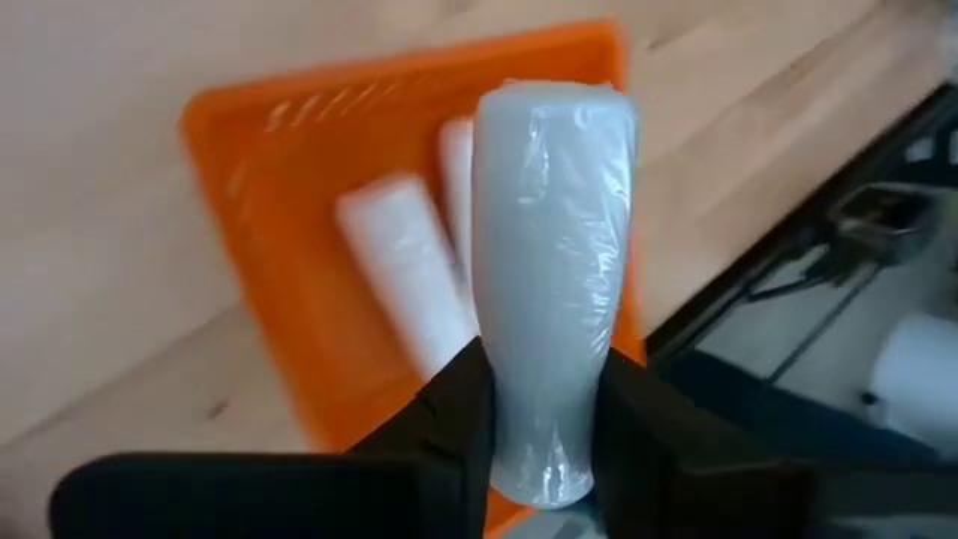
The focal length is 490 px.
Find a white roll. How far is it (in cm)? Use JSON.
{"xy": [554, 159], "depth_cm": 7.4}
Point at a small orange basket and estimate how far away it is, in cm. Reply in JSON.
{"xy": [297, 136], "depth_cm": 16.0}
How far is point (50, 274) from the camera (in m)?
0.141
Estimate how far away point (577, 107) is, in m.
0.072
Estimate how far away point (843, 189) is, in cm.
34.4
